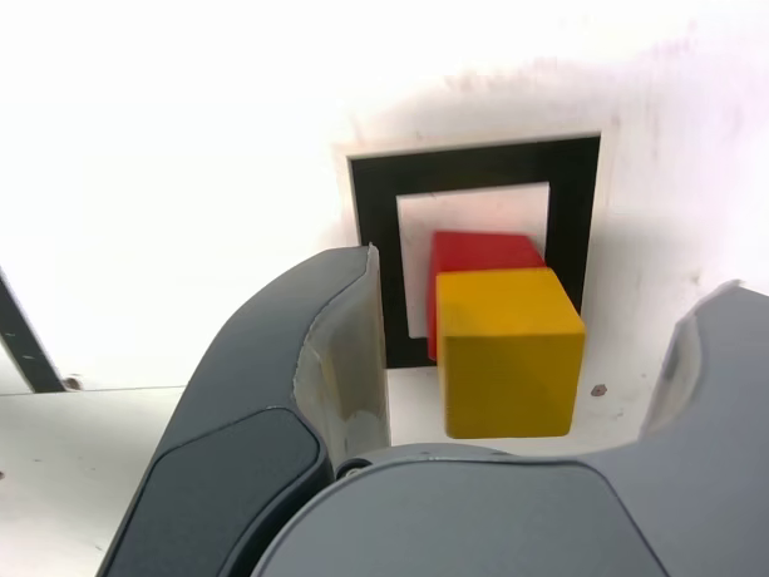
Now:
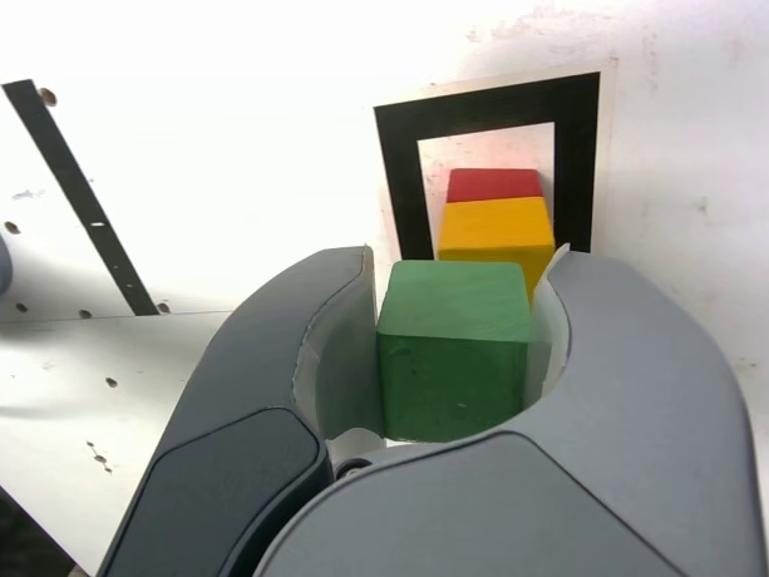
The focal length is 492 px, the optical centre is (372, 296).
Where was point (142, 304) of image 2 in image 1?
[43, 379]
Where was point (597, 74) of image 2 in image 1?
[598, 137]
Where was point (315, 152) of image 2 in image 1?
[275, 206]
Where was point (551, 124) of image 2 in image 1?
[546, 186]
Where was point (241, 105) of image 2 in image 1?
[186, 148]
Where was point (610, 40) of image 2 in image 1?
[613, 101]
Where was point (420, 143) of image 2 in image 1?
[400, 199]
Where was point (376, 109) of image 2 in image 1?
[351, 159]
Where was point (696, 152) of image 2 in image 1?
[693, 222]
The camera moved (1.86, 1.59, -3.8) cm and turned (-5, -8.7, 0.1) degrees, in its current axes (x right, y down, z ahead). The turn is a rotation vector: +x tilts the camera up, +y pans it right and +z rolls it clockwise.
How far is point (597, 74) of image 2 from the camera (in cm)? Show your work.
In image 1: (598, 137)
Lens distortion: small
Without the rotation = (598, 137) rotated by (5, 8.7, -0.1) degrees = (706, 71)
Shift in x = 706 − 597 = 109 px
Pixels from centre = 706 − 372 = 334 px
Depth = (focal length × move right − pixels from centre × move ahead) ÷ shift = (492 × 1.86 − 334 × (-3.8)) ÷ 109 = (915.12 − (-1269.2)) ÷ 109 = 2184.32 ÷ 109 = 20.0 cm
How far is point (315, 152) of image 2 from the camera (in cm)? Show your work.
In image 1: (275, 206)
Lens distortion: small
Without the rotation = (275, 206) rotated by (5, 8.7, -0.1) degrees = (350, 163)
Shift in x = 350 − 315 = 35 px
Pixels from centre = 350 − 372 = -22 px
Depth = (focal length × move right − pixels from centre × move ahead) ÷ shift = (492 × 1.86 − (-22) × (-3.8)) ÷ 35 = (915.12 − 83.6) ÷ 35 = 831.52 ÷ 35 = 23.8 cm
